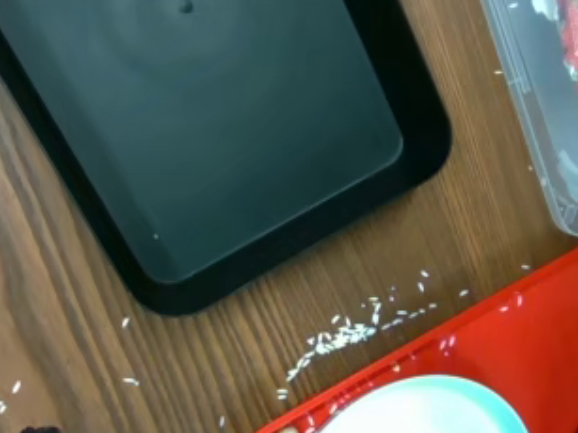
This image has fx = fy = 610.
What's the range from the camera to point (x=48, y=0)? 12.3 in
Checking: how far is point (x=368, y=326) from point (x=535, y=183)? 6.0 in
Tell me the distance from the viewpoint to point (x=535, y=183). 15.6 in
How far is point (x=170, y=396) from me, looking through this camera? 13.2 in
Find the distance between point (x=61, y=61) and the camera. 12.4 in
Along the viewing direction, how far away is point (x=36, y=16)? 12.2 in
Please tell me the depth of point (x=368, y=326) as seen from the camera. 14.4 in
